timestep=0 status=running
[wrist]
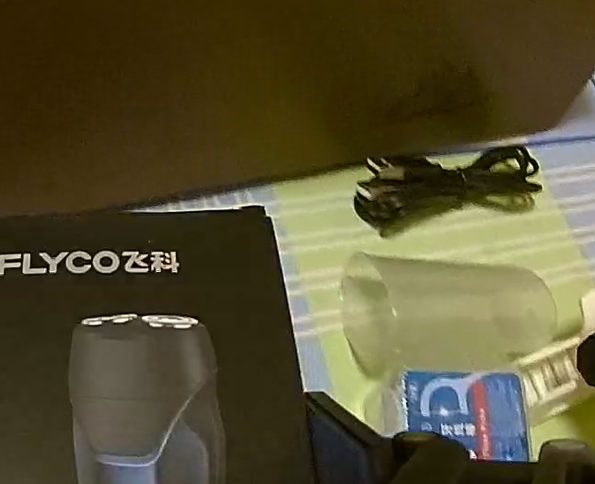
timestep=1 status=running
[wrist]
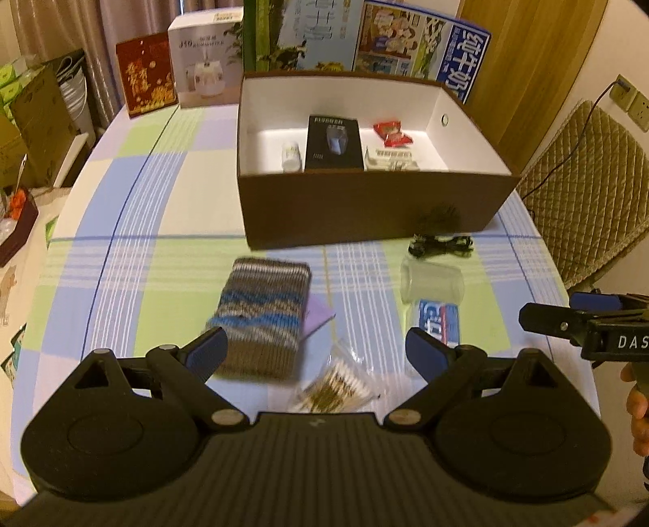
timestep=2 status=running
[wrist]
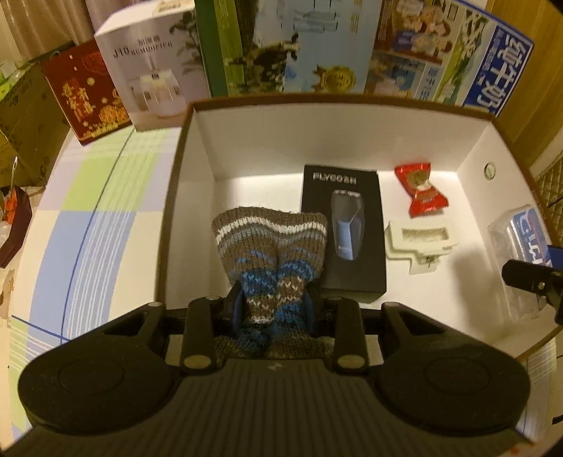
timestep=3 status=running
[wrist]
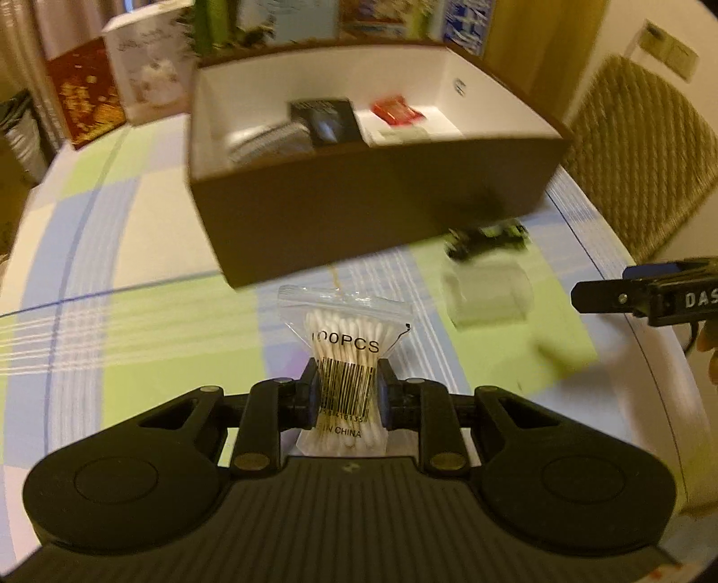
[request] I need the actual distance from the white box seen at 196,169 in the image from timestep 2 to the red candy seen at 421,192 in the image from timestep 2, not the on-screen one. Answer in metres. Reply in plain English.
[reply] 0.241 m
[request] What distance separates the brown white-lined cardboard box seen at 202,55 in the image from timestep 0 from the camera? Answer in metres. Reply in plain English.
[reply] The brown white-lined cardboard box seen at 202,55 in the image from timestep 0 sits about 0.201 m away.
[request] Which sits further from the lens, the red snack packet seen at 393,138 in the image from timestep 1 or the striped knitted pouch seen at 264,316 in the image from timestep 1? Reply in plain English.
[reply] I'd go with the red snack packet.
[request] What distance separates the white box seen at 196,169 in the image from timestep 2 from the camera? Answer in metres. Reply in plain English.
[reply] Estimated at 0.222 m.
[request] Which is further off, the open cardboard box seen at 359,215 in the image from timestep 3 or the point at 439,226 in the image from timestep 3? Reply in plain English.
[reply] The point at 439,226 in the image from timestep 3 is further.
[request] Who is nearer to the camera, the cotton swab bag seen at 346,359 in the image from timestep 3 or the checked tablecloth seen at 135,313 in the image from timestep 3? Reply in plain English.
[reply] The cotton swab bag is closest.
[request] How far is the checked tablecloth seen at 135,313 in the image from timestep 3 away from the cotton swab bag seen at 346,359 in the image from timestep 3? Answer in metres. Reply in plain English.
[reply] Somewhere around 0.213 m.
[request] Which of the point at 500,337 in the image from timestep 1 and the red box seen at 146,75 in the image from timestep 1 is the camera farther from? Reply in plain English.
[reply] The red box seen at 146,75 in the image from timestep 1 sits farther back.
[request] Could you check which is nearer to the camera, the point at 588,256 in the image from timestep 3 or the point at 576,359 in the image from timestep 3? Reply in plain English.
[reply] Should be the point at 576,359 in the image from timestep 3.
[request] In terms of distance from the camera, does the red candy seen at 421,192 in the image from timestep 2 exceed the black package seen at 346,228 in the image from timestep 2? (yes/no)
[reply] yes
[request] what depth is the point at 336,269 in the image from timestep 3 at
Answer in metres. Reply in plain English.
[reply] The point at 336,269 in the image from timestep 3 sits about 0.287 m away.
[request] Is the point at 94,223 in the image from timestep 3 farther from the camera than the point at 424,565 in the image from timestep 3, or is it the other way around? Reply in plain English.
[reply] The point at 94,223 in the image from timestep 3, I'd say.
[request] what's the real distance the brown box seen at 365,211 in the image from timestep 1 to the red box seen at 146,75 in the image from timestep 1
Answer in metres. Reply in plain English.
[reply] Approximately 0.481 m.
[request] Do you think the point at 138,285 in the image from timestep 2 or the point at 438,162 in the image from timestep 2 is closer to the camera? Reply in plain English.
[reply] Should be the point at 138,285 in the image from timestep 2.
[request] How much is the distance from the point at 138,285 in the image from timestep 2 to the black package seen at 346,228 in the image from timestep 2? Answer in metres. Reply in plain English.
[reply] Estimated: 0.216 m.
